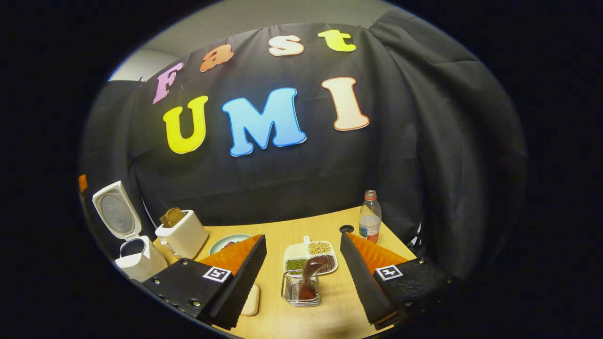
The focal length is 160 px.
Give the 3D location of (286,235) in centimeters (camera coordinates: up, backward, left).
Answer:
(-27.1, -53.2, 6.2)

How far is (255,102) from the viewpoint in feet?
1.900

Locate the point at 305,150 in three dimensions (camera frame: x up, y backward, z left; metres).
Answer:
(0.105, -0.624, -0.011)

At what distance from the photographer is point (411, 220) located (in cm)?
58.8

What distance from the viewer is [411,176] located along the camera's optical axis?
22.26 inches

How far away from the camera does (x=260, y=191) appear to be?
66.0 cm

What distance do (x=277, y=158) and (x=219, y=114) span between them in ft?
1.214

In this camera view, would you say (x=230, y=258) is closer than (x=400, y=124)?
Yes

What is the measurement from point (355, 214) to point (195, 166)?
794 mm

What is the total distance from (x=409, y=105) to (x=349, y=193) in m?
0.560

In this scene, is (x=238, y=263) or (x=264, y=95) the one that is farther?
(x=264, y=95)

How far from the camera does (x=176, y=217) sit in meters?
0.401

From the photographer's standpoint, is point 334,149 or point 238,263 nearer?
point 238,263

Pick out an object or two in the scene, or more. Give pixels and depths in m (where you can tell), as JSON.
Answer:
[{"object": "clear holder", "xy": [302, 294]}, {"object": "plastic bottle", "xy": [370, 216], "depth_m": 0.322}, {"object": "cooker", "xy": [136, 261]}, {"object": "dark wooden spoon", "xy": [309, 273]}, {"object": "wooden table", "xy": [330, 320]}, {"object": "white toaster", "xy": [181, 237]}]

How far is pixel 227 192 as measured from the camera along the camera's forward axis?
656mm

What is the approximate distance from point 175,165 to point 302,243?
0.774 meters

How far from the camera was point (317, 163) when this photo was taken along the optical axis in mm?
633

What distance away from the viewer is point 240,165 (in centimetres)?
63.2
